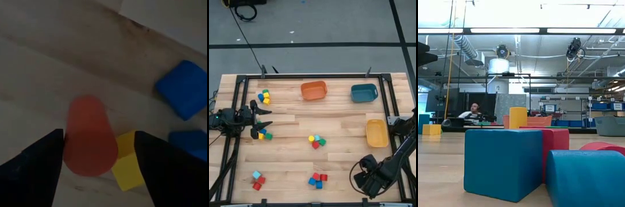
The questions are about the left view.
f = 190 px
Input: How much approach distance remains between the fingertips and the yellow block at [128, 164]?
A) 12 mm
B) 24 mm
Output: B) 24 mm
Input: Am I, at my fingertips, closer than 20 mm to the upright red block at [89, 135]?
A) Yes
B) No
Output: A) Yes
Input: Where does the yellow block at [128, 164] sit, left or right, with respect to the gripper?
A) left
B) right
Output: B) right
